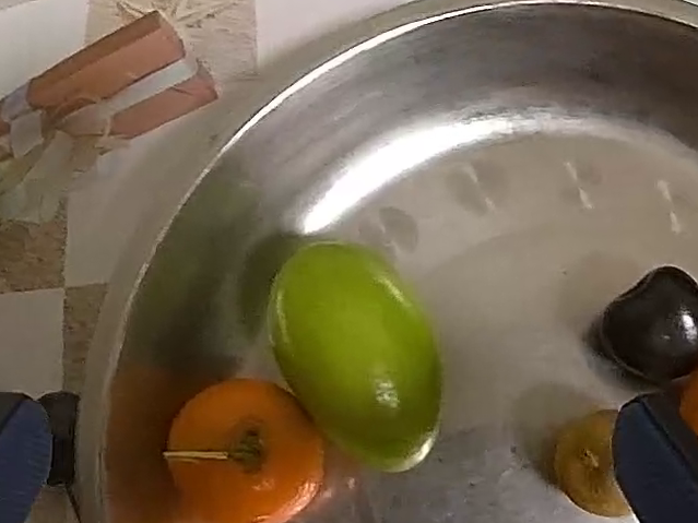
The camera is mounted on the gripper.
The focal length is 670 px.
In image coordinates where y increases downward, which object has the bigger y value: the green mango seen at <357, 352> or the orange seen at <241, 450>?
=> the orange
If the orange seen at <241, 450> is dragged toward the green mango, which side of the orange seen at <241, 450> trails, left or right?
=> left
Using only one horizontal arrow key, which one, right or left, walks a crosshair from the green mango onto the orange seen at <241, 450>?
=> left
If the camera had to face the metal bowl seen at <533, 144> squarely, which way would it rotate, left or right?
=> right
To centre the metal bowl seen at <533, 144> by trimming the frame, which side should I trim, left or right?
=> left
